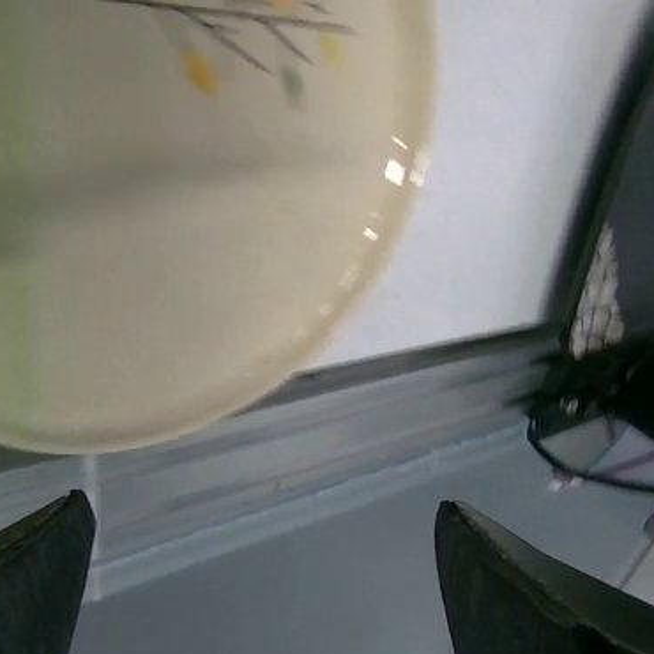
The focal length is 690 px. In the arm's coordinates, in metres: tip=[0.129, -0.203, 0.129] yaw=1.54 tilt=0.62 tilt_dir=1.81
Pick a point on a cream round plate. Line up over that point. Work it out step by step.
Cream round plate: pixel (89, 220)
Going straight down, the gripper lands at: (67, 283)
Error right in the image ≈ 0.010 m
Error up in the image ≈ 0.019 m
Image right, in the arm's axes = (cos(yaw), sin(yaw)) = (cos(1.54), sin(1.54)) = (0.031, 1.000)
Image up, in the arm's axes = (-sin(yaw), cos(yaw)) = (-1.000, 0.031)
Move = error right * image right + error up * image up = 0.010 * (0.031, 1.000) + 0.019 * (-1.000, 0.031) = (-0.019, 0.011) m
Goal = tip + move = (0.129, -0.203) + (-0.019, 0.011) = (0.110, -0.192) m
Distance to move = sqrt((-0.019)^2 + 0.011^2) = 0.022 m
Already lined up (within 0.02 m)? 0.022 >= 0.02, so no
